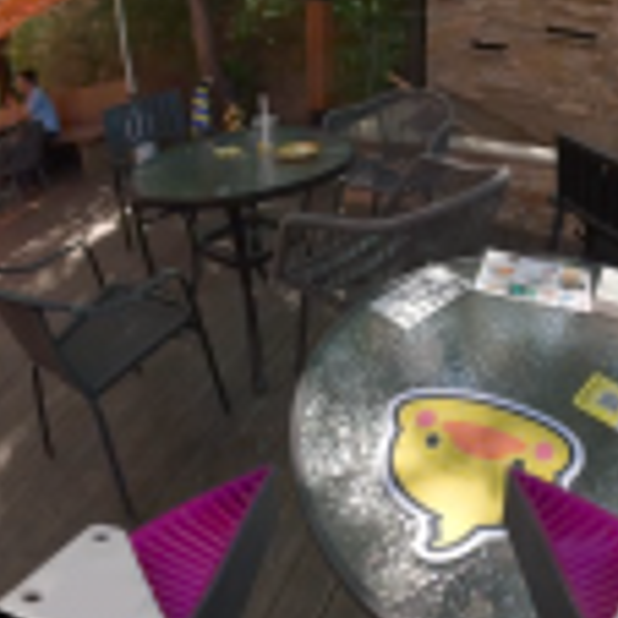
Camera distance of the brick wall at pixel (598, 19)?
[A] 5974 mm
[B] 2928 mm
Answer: B
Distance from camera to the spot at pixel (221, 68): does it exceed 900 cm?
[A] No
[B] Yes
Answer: A
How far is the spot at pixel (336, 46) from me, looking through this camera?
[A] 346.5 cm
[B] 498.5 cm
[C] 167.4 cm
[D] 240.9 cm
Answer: A
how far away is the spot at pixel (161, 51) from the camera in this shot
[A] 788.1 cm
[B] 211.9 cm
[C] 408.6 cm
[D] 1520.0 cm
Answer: C
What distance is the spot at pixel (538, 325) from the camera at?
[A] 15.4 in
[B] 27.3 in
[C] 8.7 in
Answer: B
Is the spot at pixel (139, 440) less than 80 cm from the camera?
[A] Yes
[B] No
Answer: B
